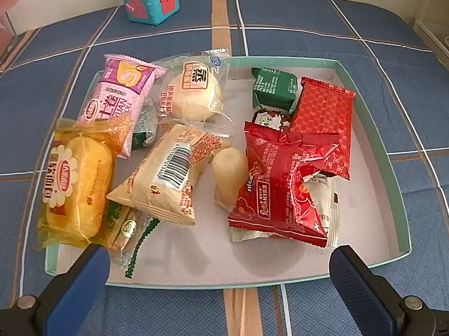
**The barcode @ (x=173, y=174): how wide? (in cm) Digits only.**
1.9

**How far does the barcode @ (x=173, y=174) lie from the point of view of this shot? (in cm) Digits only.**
18.0

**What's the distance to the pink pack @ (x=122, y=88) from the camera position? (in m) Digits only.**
0.210

